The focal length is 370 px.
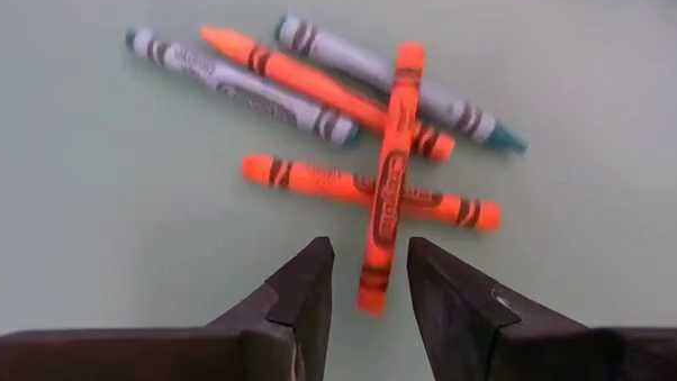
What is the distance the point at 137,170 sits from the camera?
0.12 meters

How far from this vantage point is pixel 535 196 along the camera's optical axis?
0.413 feet

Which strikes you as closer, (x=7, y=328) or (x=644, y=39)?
(x=7, y=328)

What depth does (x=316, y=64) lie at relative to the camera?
0.13 meters

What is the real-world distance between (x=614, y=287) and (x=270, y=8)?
154mm

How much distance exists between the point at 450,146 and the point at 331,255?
5.8cm

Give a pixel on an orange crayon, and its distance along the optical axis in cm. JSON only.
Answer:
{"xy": [384, 200], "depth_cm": 11.1}

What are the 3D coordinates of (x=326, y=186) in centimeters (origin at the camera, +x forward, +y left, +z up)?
(11.9, 0.4, 0.1)

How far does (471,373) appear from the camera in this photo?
0.218ft

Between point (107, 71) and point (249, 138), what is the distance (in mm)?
55

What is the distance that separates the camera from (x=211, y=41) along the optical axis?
12.3 centimetres

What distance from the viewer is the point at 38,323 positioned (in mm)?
114

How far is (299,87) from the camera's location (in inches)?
4.82

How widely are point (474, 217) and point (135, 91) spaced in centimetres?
12.3

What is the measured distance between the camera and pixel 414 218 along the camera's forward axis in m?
0.12

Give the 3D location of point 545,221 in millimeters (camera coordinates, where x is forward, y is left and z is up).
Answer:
(125, -71, -11)
